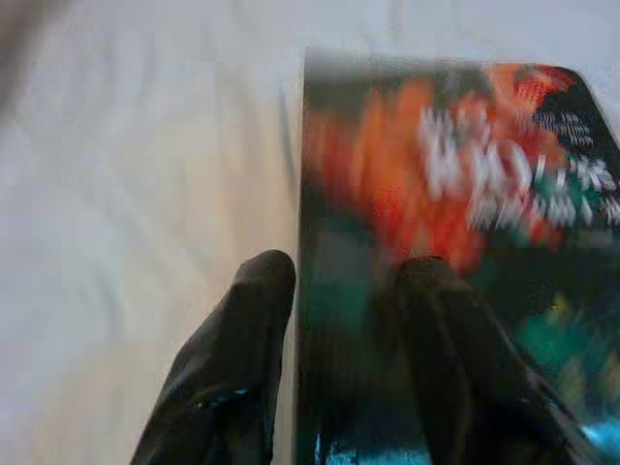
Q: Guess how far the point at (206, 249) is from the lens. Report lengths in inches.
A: 6.2 inches
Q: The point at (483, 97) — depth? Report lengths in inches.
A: 6.8 inches
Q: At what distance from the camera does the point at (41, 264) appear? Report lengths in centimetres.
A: 15.7 centimetres
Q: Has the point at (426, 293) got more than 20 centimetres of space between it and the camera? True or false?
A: False
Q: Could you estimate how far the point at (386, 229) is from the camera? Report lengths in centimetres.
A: 13.8 centimetres
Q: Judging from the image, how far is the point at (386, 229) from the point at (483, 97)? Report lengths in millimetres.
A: 84 millimetres
